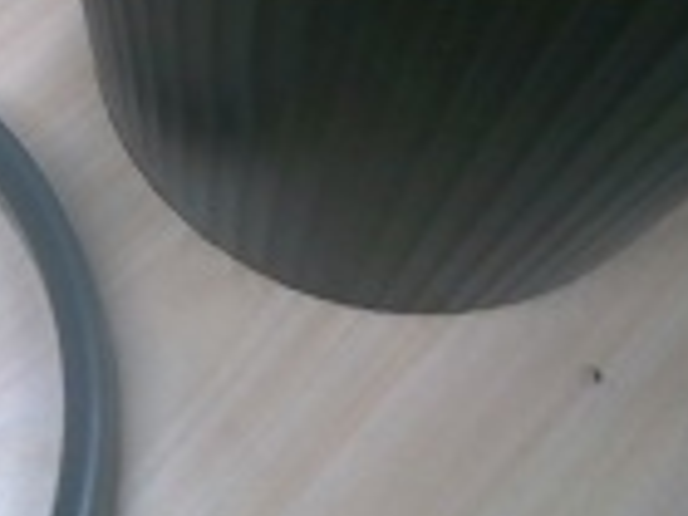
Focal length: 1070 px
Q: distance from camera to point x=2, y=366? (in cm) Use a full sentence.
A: Measured from the camera, point x=2, y=366 is 28.4 centimetres away.
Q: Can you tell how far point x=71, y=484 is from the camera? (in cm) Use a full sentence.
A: The camera sees point x=71, y=484 at a depth of 26.2 centimetres.
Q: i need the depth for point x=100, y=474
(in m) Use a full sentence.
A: The camera is separated from point x=100, y=474 by 0.264 metres.
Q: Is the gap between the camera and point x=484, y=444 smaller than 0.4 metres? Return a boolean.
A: true
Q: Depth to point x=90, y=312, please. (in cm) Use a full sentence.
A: Relative to the camera, point x=90, y=312 sits at a depth of 28.2 centimetres.
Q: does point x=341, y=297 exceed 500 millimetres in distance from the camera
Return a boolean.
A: false
